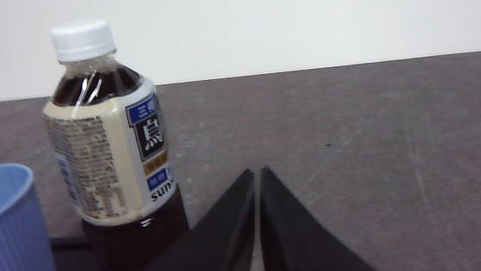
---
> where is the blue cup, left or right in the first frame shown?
left
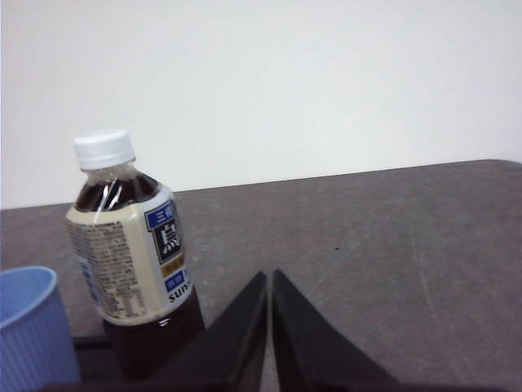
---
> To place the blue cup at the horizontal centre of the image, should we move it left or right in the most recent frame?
right
